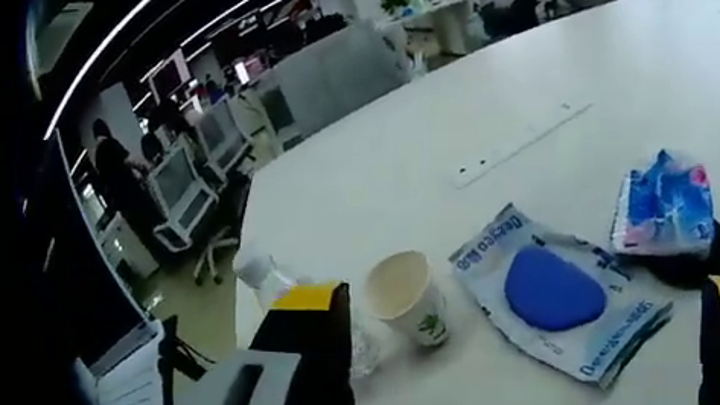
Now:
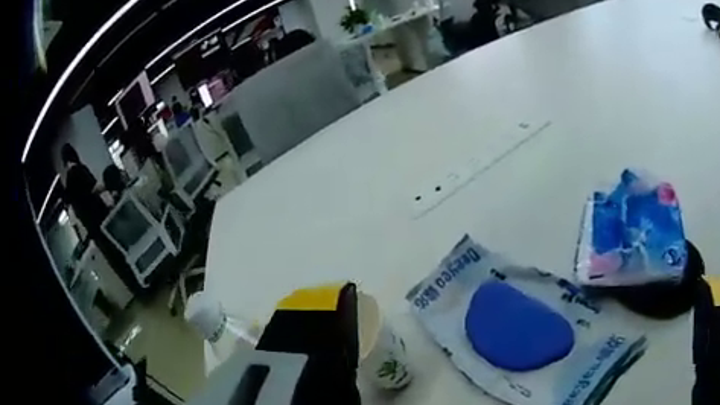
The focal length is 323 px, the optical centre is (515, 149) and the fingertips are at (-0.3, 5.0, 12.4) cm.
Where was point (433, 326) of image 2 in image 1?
[473, 287]
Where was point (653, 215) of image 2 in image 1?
[685, 194]
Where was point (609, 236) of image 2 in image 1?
[644, 210]
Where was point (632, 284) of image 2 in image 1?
[663, 254]
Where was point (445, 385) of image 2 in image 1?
[482, 342]
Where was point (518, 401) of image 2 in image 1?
[550, 358]
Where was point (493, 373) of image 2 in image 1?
[529, 332]
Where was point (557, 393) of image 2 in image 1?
[588, 352]
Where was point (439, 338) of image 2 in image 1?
[478, 298]
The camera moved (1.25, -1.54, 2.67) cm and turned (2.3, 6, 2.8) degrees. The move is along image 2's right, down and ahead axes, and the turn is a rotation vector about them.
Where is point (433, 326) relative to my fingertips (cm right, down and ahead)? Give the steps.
In image 1: (473, 287)
Lens distortion: too large to triangulate
Depth by eye ≈ 27.3 cm
Right of the camera ≈ -8.0 cm
Down from the camera ≈ 17.2 cm
From the fingertips = (right, down, depth) - fingertips = (-8.0, 17.2, 27.3) - (-0.3, 5.0, 12.4) = (-7.7, 12.2, 14.9) cm
Between the fingers? no
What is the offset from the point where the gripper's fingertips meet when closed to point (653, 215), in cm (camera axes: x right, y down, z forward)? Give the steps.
In image 1: (685, 194)
Lens distortion: too large to triangulate
Depth by eye ≈ 30.8 cm
Right of the camera ≈ 14.3 cm
Down from the camera ≈ 6.8 cm
From the fingertips = (right, down, depth) - fingertips = (14.3, 6.8, 30.8) - (-0.3, 5.0, 12.4) = (14.6, 1.8, 18.4) cm
Between the fingers? no
